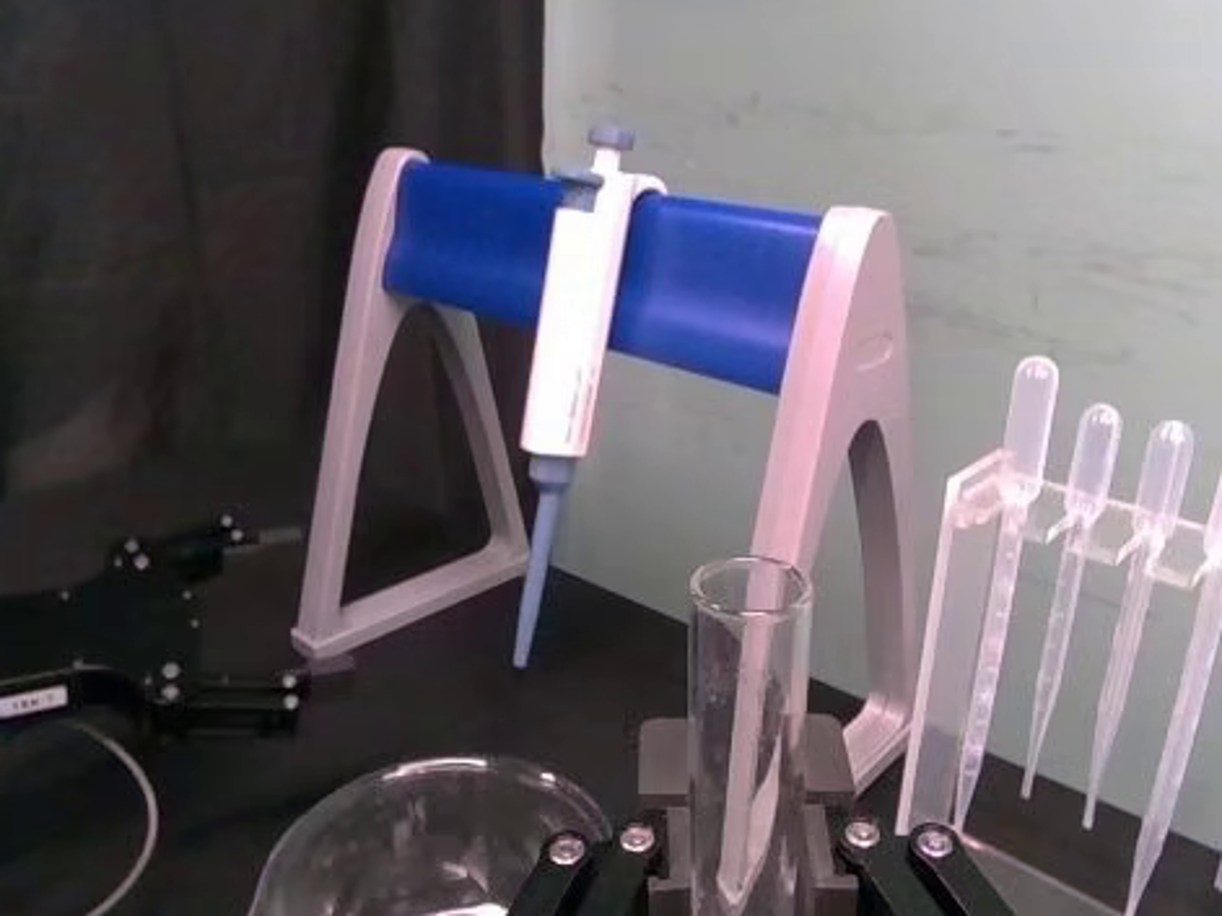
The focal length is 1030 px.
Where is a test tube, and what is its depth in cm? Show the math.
Pixel: (730, 764)
Edges: (690, 756), (799, 758)
Apparent size = √((799 - 690)² + (758 - 756)²) = 109 px
Real size ≈ 1.5 cm
Depth = focal length · real size / apparent size = 1030 · 1.5 / 109 = 14.2 cm
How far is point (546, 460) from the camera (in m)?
0.43
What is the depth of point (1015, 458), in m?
0.36
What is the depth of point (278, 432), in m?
0.89
